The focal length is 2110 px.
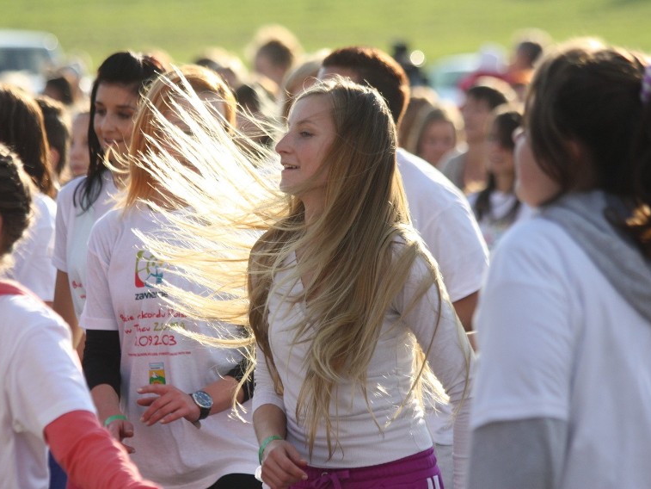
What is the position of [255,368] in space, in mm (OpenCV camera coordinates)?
(-213, 377, 6429)

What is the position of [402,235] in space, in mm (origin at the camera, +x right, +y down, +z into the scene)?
(217, -26, 5962)

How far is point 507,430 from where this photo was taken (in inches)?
143

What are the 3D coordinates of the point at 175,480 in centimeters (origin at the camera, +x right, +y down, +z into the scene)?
(-50, 79, 706)

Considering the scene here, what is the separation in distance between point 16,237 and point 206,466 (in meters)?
1.75

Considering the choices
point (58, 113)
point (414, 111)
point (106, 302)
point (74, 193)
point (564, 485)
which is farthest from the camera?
point (414, 111)

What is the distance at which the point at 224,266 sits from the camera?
6.92 meters

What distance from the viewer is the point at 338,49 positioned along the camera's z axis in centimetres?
813

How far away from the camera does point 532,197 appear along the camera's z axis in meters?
3.96

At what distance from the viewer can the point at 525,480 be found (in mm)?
3624

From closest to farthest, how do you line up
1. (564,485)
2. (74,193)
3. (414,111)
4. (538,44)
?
(564,485)
(74,193)
(414,111)
(538,44)

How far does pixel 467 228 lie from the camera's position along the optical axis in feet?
24.3

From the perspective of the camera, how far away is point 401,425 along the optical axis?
5805 millimetres

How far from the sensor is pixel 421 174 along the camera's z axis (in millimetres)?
7497

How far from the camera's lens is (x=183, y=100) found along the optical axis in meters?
7.51

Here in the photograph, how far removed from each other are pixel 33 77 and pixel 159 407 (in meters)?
30.8

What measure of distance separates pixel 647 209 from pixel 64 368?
60.1 inches

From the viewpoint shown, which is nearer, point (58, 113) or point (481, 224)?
point (58, 113)

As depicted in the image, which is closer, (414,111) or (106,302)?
(106,302)

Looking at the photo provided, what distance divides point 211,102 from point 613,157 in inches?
162

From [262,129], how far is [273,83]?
12.3m

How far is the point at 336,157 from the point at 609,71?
89.9 inches
